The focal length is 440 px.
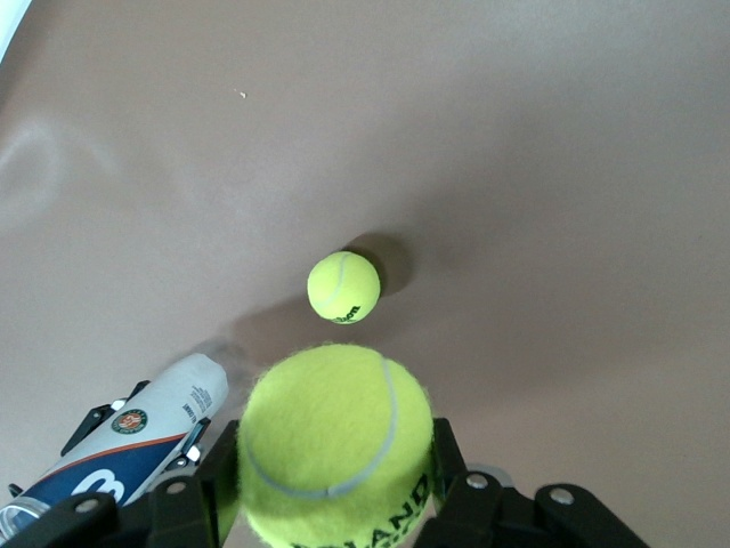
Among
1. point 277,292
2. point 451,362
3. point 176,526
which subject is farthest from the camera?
point 277,292

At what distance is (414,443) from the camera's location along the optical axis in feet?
0.417

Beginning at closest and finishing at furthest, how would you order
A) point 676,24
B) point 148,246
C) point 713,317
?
point 676,24 < point 713,317 < point 148,246

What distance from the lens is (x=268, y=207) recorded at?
448 millimetres

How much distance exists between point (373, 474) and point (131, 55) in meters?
0.468

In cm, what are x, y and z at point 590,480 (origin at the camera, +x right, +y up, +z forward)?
(23.6, -21.7, 46.4)

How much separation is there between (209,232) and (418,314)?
245 millimetres

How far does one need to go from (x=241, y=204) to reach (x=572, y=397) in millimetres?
384

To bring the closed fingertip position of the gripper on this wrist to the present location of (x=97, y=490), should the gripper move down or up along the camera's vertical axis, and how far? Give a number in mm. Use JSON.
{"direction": "down", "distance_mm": 103}

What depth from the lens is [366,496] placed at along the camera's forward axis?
0.115 metres

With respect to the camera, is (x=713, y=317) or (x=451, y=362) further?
(x=451, y=362)

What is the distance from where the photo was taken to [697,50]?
0.947 feet

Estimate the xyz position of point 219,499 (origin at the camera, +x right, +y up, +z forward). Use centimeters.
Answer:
(-4.1, -6.2, 12.1)

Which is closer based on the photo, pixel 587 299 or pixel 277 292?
pixel 587 299

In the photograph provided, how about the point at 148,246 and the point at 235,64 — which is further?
the point at 148,246

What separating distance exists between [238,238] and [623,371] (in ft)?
1.319

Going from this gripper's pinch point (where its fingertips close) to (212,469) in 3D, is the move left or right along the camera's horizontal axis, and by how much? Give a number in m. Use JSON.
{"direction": "left", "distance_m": 0.032}

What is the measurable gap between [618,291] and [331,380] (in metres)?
0.328

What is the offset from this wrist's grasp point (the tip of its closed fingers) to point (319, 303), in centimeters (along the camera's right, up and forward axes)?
(-3.2, 3.5, 23.6)

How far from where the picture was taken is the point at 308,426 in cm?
12.2

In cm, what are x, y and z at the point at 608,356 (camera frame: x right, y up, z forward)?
(21.9, -7.4, 39.9)

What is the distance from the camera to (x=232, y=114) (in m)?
0.417

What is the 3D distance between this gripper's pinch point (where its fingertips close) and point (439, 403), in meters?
0.343

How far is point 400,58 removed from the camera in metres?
0.349

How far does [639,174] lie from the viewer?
0.330 meters

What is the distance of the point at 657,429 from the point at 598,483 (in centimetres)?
9.4

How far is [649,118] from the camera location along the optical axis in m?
0.313
